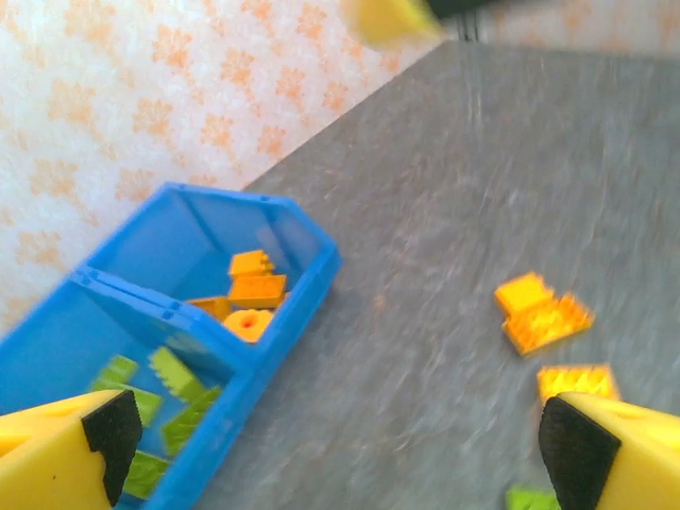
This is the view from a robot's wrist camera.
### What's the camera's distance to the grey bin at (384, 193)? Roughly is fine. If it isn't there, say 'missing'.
missing

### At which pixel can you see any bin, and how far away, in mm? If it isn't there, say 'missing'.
(287, 319), 394mm

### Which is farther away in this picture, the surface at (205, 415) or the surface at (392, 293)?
The surface at (392, 293) lies farther out.

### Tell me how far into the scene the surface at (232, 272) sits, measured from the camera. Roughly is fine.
Somewhere near 488mm.

